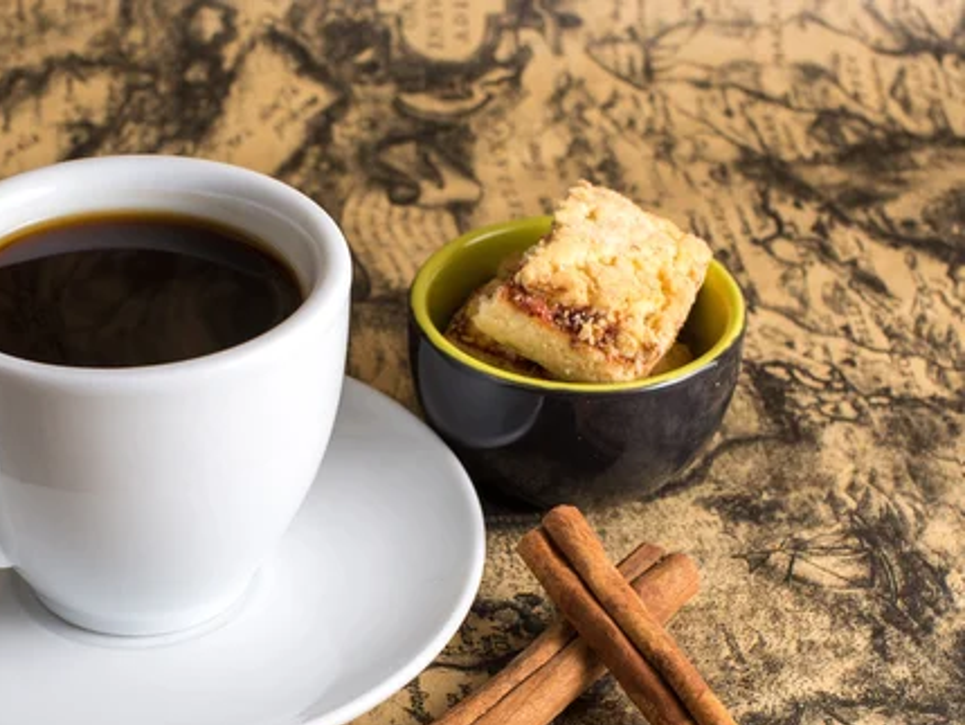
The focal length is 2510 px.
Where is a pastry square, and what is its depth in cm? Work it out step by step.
Position in the image: (590, 293)
Edge pixels: (460, 343), (707, 246)
Size in pixels = sqrt((707 - 460)**2 + (343 - 246)**2) = 265 px
Physical size ~ 5.8 cm
Distance from the camera = focal length * physical size / size in pixels = 2510 * 5.8 / 265 = 54.9 cm
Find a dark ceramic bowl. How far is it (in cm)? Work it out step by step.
Position in the image: (556, 413)
Edge pixels: (412, 356), (718, 424)
Size in pixels = sqrt((718 - 412)**2 + (424 - 356)**2) = 313 px
Physical size ~ 6.9 cm
Distance from the camera = focal length * physical size / size in pixels = 2510 * 6.9 / 313 = 55.3 cm
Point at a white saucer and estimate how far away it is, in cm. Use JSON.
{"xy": [176, 685], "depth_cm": 49.3}
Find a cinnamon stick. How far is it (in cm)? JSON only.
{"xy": [644, 669], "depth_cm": 50.5}
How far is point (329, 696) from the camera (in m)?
0.483
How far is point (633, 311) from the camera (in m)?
0.540
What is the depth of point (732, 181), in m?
0.729
